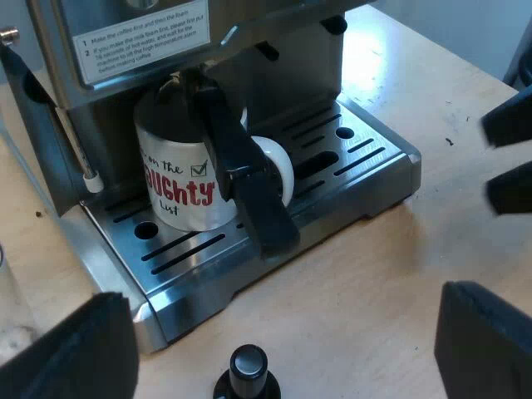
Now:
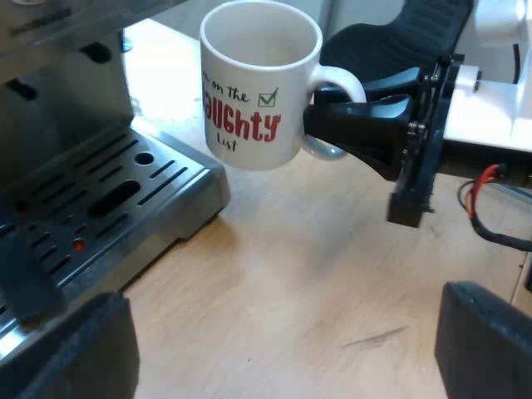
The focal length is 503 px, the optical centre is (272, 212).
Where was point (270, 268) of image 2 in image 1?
[450, 265]
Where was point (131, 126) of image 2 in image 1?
[336, 100]
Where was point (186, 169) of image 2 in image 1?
[383, 149]
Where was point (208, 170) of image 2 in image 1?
[404, 154]
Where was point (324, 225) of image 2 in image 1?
[516, 234]
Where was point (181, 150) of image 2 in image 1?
[379, 129]
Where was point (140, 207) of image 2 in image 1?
[335, 177]
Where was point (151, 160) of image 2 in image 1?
[352, 135]
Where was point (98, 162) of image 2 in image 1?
[303, 130]
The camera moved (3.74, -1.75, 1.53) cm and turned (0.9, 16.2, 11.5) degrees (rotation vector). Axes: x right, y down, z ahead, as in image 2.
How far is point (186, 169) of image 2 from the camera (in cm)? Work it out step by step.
Match in image 1: (383, 149)
Lens distortion: small
Without the rotation = (383, 149) rotated by (-0.9, -16.2, -11.5) degrees = (226, 152)
Parallax in x = 226 - 186 = 40 px
Pixels from centre = 226 - 272 = -46 px
Depth = (focal length * move right - pixels from centre * move ahead) / parallax = (503 * 3.74 - (-46) * 1.53) / 40 = (1881.22 - (-70.38)) / 40 = 1951.6 / 40 = 48.8 cm
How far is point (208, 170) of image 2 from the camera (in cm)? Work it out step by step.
Match in image 1: (404, 154)
Lens distortion: small
Without the rotation = (404, 154) rotated by (-0.9, -16.2, -11.5) degrees = (247, 153)
Parallax in x = 247 - 208 = 39 px
Pixels from centre = 247 - 272 = -25 px
Depth = (focal length * move right - pixels from centre * move ahead) / parallax = (503 * 3.74 - (-25) * 1.53) / 39 = (1881.22 - (-38.25)) / 39 = 1919.47 / 39 = 49.2 cm
